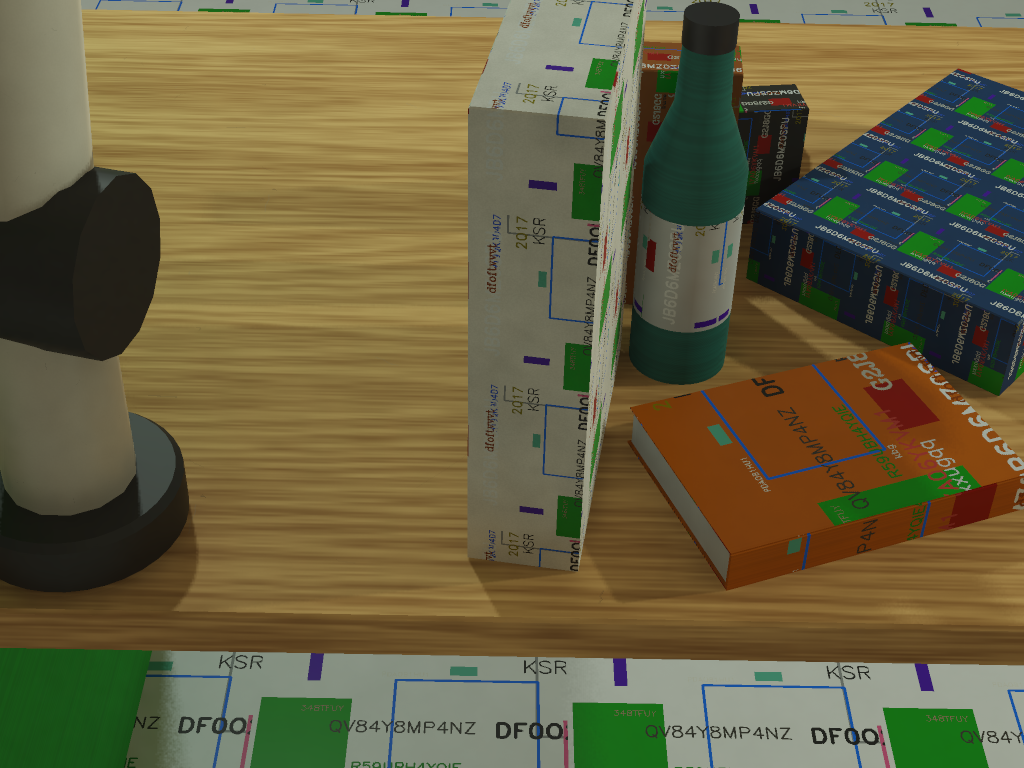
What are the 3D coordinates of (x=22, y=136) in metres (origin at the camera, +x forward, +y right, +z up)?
(0.705, -0.216, 0.109)

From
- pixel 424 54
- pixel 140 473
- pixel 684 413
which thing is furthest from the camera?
pixel 424 54

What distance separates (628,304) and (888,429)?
209mm

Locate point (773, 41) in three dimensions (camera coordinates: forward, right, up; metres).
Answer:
(1.346, 0.220, 0.288)

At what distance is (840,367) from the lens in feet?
3.13

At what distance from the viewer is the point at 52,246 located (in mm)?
717

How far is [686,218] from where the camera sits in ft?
2.97

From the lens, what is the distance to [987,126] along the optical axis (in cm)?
112.6

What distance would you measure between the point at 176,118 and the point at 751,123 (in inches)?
17.54

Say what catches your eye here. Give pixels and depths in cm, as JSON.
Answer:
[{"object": "box", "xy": [915, 231], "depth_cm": 101.8}, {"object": "book", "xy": [824, 463], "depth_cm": 88.5}]

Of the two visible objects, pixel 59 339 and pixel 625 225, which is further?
pixel 625 225

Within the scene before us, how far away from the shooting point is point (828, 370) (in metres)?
0.95

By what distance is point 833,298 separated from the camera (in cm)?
102.7

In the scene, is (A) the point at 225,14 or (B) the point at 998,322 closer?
(B) the point at 998,322

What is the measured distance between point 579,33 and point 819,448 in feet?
0.94

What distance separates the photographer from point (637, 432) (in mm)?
923

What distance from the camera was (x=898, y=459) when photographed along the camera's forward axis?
88.9cm

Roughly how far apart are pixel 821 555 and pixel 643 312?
19.2 centimetres
